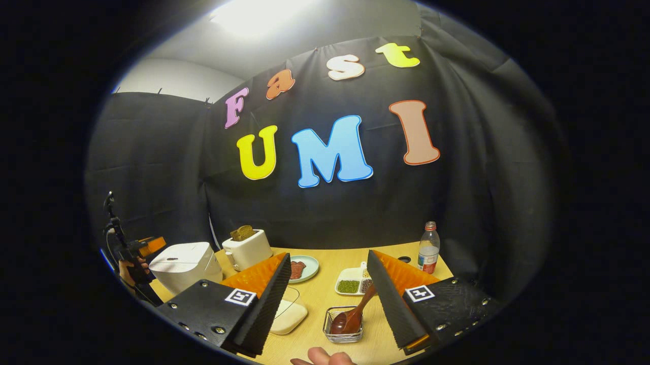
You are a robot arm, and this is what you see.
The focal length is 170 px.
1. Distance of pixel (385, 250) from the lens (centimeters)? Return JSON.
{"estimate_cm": 59.4}
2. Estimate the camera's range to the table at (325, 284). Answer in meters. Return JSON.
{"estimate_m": 0.454}
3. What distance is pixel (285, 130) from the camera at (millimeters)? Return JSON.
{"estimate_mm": 756}
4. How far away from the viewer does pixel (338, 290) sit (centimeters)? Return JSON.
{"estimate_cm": 40.1}
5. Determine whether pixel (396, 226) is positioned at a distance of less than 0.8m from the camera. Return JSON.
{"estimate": true}
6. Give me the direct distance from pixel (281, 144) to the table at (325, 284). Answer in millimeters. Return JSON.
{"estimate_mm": 721}
